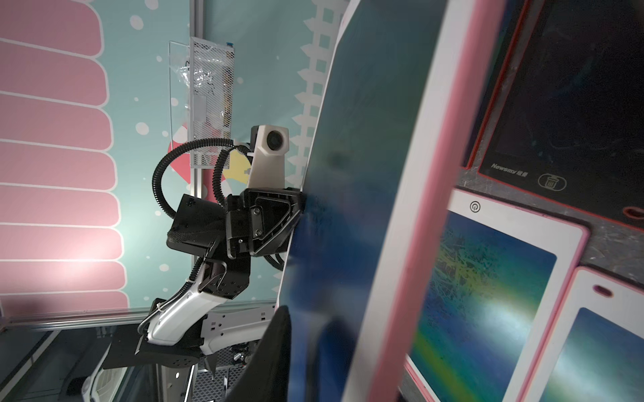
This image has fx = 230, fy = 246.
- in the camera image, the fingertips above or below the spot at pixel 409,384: above
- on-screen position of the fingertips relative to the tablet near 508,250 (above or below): below
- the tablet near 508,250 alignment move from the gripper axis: right 0.204 m; down 0.069 m
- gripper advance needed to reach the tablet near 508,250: 0.130 m
